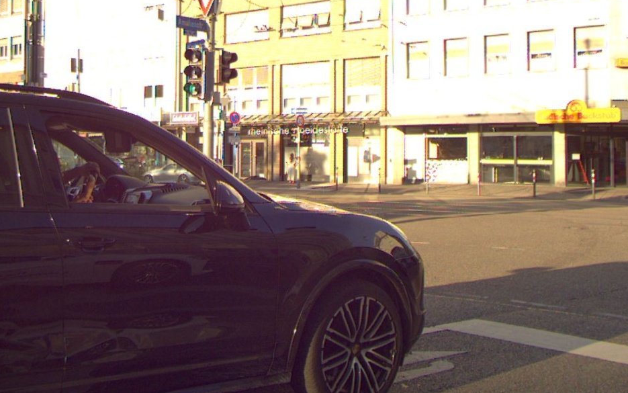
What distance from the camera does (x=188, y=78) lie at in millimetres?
10839

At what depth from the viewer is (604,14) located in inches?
1169

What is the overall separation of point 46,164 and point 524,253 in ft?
24.5

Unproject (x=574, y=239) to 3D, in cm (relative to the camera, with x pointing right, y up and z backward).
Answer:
(402, -61, -1146)

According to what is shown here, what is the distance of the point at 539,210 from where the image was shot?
54.9 ft

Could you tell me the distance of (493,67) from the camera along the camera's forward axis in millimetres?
31781

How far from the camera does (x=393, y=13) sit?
33559 mm

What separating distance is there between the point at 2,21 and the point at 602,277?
47.8 meters

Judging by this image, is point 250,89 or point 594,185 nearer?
point 594,185

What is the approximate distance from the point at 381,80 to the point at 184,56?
24.2 meters

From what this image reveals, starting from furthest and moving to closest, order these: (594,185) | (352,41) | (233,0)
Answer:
(233,0) > (352,41) > (594,185)

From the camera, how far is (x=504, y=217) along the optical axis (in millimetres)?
14695

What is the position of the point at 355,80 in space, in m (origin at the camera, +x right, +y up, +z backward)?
(2.06, 5.80, -34.79)

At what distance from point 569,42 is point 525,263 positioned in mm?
24092

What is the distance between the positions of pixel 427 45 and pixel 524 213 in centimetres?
1854

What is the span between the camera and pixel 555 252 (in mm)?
10180

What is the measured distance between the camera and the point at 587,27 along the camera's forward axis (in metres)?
30.2

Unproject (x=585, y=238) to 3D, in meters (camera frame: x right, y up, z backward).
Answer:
(4.20, -0.59, -11.52)

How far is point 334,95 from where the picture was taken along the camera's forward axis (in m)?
35.2

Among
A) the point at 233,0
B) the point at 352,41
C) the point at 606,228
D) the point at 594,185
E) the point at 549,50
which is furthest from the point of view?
the point at 233,0

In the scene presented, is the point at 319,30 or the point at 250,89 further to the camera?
the point at 250,89

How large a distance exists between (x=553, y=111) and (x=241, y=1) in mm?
17618

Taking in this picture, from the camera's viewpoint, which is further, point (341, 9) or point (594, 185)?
point (341, 9)
